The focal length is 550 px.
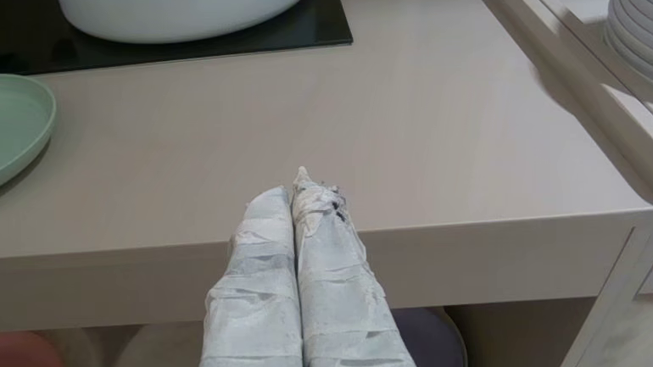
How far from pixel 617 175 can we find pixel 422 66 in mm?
186

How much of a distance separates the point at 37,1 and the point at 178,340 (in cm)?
49.1

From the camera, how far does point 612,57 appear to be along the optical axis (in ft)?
1.523

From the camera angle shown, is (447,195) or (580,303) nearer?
(447,195)

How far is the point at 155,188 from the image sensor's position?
0.387m

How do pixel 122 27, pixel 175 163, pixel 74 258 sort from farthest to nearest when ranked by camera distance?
pixel 122 27 → pixel 175 163 → pixel 74 258

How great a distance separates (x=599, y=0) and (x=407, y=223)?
0.404m

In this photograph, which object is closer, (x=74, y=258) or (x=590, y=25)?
(x=74, y=258)

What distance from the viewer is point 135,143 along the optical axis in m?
0.429

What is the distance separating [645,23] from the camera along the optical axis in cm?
43.7

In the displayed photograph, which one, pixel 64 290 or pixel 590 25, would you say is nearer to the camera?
pixel 64 290

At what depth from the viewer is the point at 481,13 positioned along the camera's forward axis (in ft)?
1.917

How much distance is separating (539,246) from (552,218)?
0.086 feet

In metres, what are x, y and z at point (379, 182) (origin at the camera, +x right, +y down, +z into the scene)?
(0.036, 0.000, 0.390)

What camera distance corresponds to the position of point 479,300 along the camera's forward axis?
1.375 ft

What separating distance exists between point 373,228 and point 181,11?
1.039 ft

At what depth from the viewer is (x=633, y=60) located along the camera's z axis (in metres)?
0.451

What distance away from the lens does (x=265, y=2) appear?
0.569 metres

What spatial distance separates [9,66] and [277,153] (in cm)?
33.0

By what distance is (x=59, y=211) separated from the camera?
0.369 meters

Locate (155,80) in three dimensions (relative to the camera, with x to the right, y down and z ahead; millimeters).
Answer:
(-161, -97, 502)

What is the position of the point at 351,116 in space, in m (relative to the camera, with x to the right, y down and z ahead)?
(0.019, -0.053, 0.452)

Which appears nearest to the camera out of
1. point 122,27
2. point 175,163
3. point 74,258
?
point 74,258
